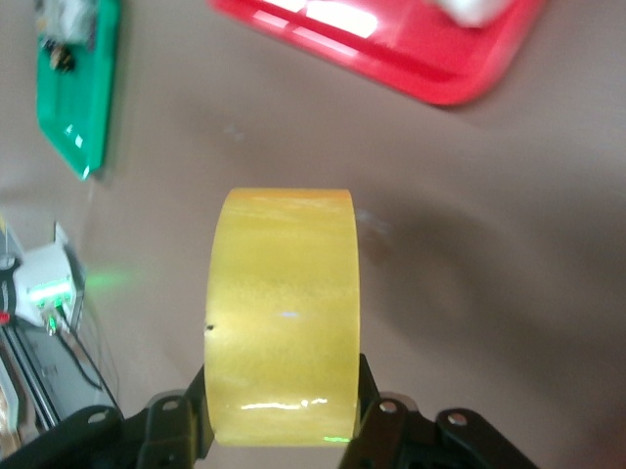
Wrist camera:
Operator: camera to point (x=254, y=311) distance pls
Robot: The depth is 0.12 m.
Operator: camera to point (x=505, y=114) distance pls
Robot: The depth is 0.26 m.
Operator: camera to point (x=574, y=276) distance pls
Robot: The depth is 0.25 m.
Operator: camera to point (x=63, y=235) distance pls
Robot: The depth is 0.89 m.
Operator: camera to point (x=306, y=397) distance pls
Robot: The depth is 0.12 m.
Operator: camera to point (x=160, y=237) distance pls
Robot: The depth is 0.60 m.
